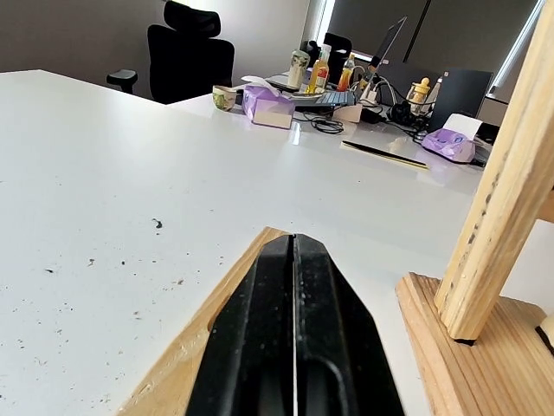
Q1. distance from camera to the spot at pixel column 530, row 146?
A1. Close to 0.139m.

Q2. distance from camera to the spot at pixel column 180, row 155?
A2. Close to 0.379m.

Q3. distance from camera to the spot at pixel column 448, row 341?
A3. Close to 0.186m.

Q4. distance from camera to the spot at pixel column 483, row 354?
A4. Close to 0.185m.

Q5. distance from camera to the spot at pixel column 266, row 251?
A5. Close to 0.082m.

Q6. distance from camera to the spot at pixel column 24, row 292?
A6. Close to 0.164m.

